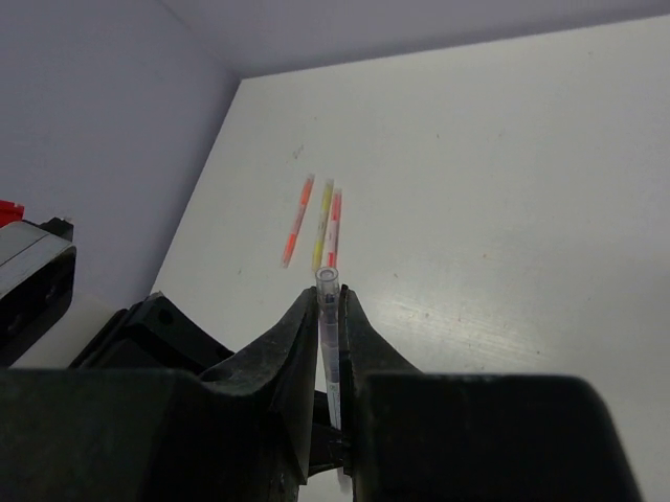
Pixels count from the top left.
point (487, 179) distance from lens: 481 mm.
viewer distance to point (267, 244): 647 mm.
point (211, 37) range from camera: 781 mm.
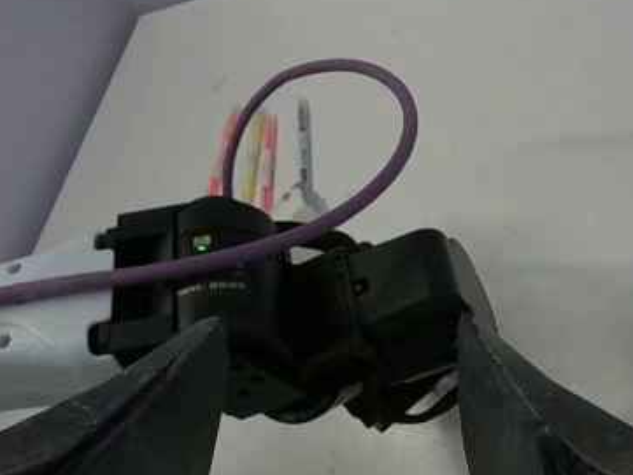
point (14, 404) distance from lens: 295 mm.
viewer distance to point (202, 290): 265 mm.
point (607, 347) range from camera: 448 mm.
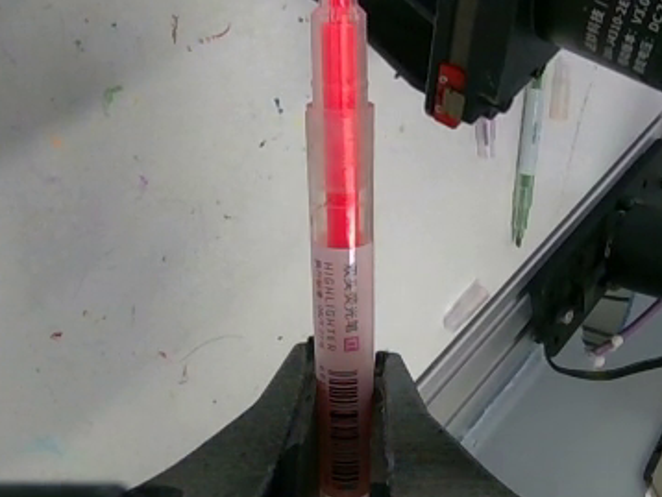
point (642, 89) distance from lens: 518 mm.
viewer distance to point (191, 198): 265 mm.
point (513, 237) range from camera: 431 mm.
